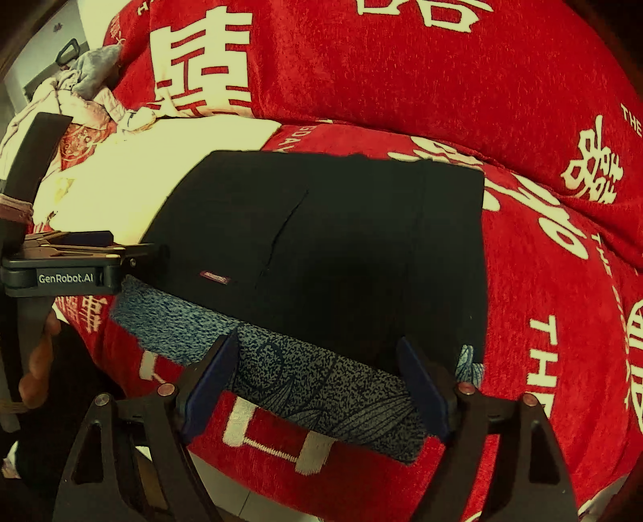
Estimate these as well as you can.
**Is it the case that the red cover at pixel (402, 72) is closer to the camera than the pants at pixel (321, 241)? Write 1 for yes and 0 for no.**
0

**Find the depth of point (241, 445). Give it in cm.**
14.9 cm.

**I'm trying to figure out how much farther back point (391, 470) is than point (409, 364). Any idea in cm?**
3.4 cm.

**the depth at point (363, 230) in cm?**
14.7 cm.

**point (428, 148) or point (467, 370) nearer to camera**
Point (467, 370).

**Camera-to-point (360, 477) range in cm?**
12.9 cm.

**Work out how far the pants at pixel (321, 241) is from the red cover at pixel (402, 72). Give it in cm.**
33.7 cm.

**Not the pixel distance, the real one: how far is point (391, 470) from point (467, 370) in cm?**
9.5 cm.

